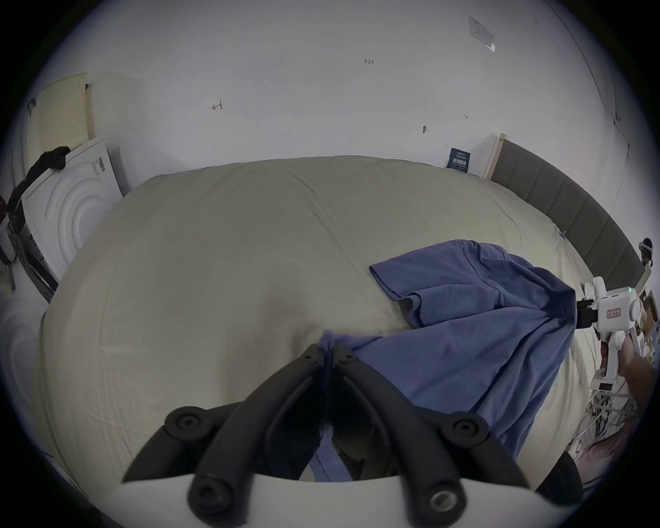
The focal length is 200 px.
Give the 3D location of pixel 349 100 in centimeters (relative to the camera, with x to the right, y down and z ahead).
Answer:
(8.2, -71.2, 64.6)

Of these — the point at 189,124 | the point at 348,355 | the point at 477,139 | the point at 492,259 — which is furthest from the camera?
the point at 477,139

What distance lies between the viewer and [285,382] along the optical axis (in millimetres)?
70

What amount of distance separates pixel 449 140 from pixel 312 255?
1.112 m

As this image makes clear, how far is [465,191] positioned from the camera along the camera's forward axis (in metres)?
0.602

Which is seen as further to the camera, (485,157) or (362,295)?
(485,157)

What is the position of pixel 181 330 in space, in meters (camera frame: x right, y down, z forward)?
(-0.186, 0.082, 0.189)

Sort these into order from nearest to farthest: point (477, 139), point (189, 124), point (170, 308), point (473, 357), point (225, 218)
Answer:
1. point (473, 357)
2. point (170, 308)
3. point (225, 218)
4. point (189, 124)
5. point (477, 139)

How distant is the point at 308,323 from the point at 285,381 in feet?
0.482

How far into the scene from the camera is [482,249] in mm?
290

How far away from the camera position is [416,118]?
2.380ft

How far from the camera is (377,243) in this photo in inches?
12.84

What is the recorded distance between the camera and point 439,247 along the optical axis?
12.06 inches

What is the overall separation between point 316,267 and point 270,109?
774 millimetres

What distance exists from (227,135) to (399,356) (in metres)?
0.966

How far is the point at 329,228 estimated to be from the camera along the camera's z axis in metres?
0.348

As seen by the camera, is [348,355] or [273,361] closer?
[348,355]

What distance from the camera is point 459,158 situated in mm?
898

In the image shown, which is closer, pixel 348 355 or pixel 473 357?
pixel 348 355

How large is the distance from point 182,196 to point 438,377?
686mm

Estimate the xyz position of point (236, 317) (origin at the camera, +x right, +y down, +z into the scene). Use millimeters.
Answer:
(-113, 64, 212)

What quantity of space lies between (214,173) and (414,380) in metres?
0.785

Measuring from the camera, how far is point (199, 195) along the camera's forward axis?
1.451ft
